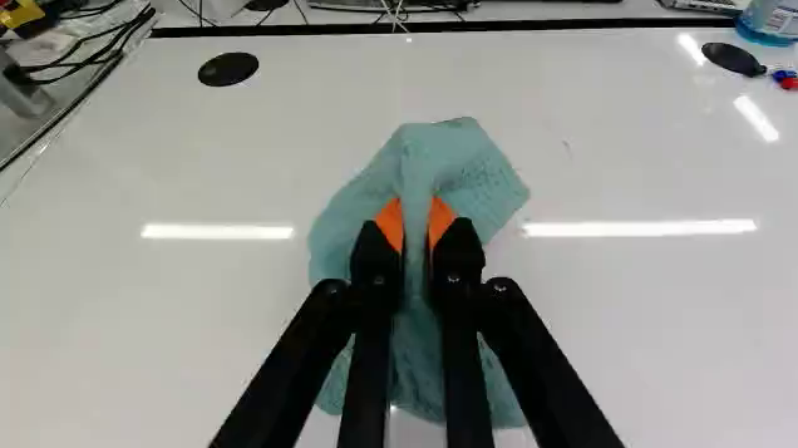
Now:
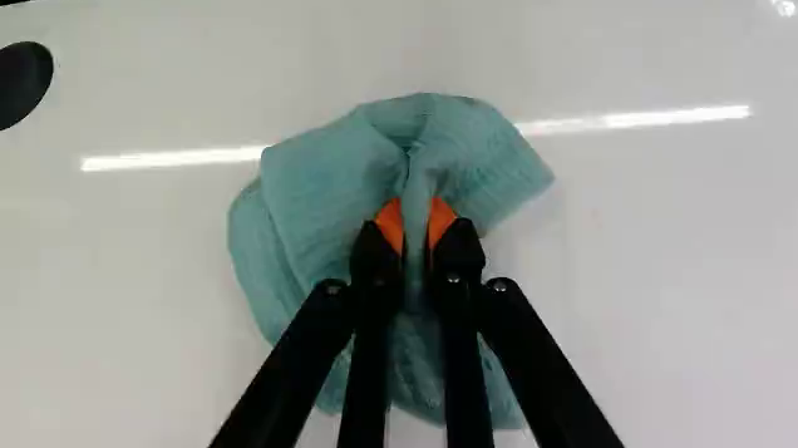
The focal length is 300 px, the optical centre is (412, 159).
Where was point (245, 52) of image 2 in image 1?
[367, 64]
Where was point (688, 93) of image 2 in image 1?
[614, 93]
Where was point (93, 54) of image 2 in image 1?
[284, 60]
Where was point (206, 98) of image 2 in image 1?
[346, 80]
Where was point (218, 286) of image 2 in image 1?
[351, 155]
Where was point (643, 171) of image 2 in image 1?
[590, 124]
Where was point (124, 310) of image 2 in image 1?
[297, 162]
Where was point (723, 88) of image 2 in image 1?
[635, 92]
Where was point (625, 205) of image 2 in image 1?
[581, 137]
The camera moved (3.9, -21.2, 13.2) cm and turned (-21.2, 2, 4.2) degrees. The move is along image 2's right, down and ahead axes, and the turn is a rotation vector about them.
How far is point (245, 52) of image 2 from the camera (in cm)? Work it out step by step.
In image 1: (367, 64)
Lens distortion: small
Corrected for the turn = (367, 64) rotated by (21.2, -2, -4.2) degrees = (332, -78)
Parallax in y = -78 - 52 = -130 px
Pixels from centre = -78 - 159 = -237 px
Depth = (focal length * move down - pixels from centre * move ahead) / parallax = (300 * (-21.2) - (-237) * 13.2) / (-130) = (-6360 - (-3128.4)) / (-130) = -3231.6 / (-130) = 24.9 cm
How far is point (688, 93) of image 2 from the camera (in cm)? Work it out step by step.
In image 1: (614, 93)
Lens distortion: small
Corrected for the turn = (614, 93) rotated by (21.2, -2, -4.2) degrees = (623, -55)
Parallax in y = -55 - 93 = -148 px
Pixels from centre = -55 - 159 = -214 px
Depth = (focal length * move down - pixels from centre * move ahead) / parallax = (300 * (-21.2) - (-214) * 13.2) / (-148) = (-6360 - (-2824.8)) / (-148) = -3535.2 / (-148) = 23.9 cm
